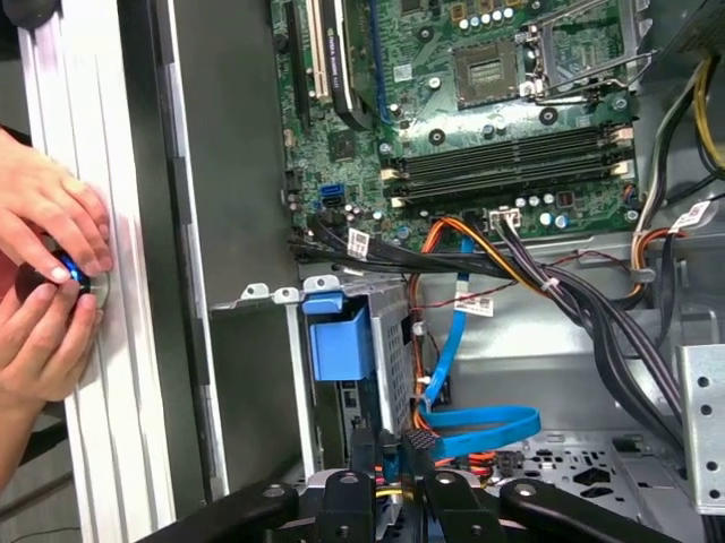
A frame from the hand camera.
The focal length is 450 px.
(1) Need the closer of pixel x=202, y=252 and pixel x=526, y=341 to the camera.
Solution: pixel x=202, y=252
(2) What's the depth of pixel x=552, y=322 in this frame in mm? Just the number.
Solution: 323
(3) How far into the scene is pixel x=623, y=222, counting from the camera in mm? Just the number.
Solution: 291
